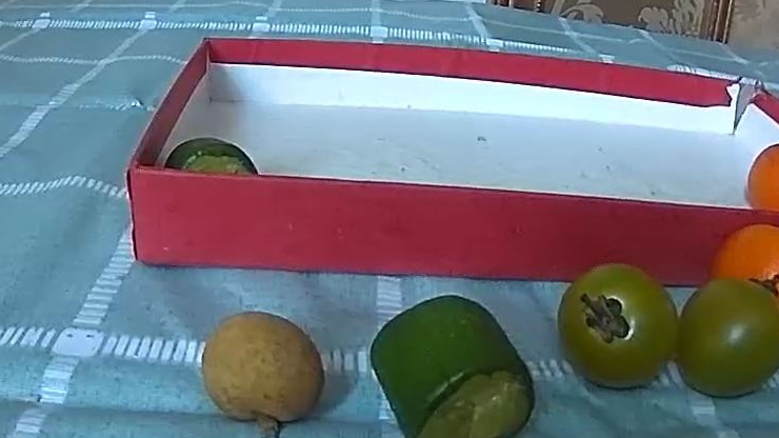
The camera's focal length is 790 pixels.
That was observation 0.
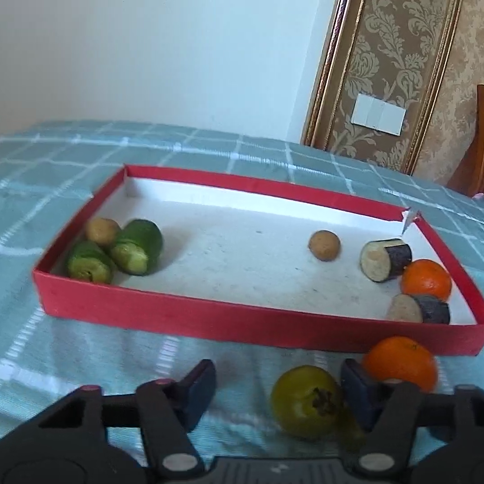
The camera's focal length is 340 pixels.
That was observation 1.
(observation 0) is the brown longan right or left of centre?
Left
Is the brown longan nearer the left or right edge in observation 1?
Right
